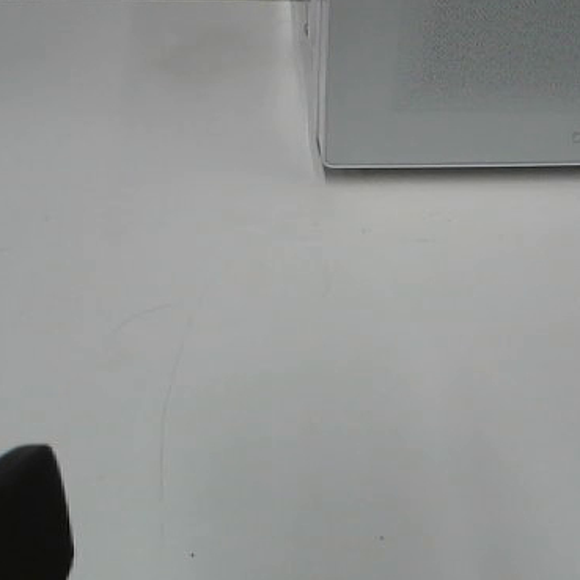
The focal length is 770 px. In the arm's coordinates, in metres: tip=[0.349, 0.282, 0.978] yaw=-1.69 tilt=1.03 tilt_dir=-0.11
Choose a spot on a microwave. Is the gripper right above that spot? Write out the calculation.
Microwave: pixel (440, 68)
Spot straight below the gripper: below the image
Offset right in the image: about 0.046 m
Offset up in the image: about 0.366 m
Image right, in the arm's axes = (cos(yaw), sin(yaw)) = (cos(-1.69), sin(-1.69)) = (-0.119, -0.993)
Image up, in the arm's axes = (-sin(yaw), cos(yaw)) = (0.993, -0.119)
Move = offset right * image right + offset up * image up = 0.046 * (-0.119, -0.993) + 0.366 * (0.993, -0.119) = (0.358, -0.089) m
Target = tip + move = (0.349, 0.282) + (0.358, -0.089) = (0.707, 0.193) m
Distance to move = sqrt(0.358^2 + (-0.089)^2) = 0.369 m
Lined up (within 0.02 m)? 0.369 >= 0.02, so no
